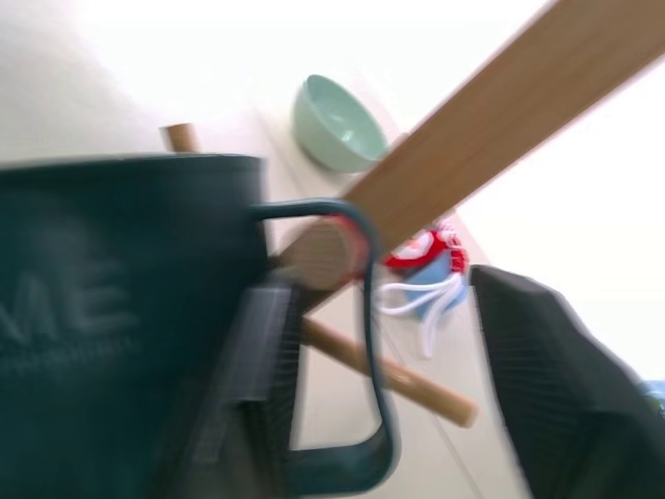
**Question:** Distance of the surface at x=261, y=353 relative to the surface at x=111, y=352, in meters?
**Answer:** 0.047 meters

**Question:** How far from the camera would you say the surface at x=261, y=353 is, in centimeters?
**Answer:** 6.6 centimeters

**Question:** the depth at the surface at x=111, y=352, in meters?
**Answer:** 0.093 meters

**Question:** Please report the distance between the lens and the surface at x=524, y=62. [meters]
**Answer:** 0.085 meters

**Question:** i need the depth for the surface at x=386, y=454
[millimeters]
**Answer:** 115 millimeters

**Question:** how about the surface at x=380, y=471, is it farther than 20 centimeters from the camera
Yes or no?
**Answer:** no

